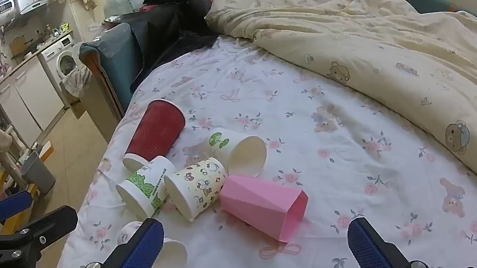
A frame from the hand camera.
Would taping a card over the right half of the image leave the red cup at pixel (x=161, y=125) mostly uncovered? yes
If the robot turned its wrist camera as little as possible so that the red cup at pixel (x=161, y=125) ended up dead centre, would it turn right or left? left
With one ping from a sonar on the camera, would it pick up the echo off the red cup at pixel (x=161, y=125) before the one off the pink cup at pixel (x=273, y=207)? no
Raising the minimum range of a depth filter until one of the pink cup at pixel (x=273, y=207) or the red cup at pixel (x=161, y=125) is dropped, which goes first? the pink cup
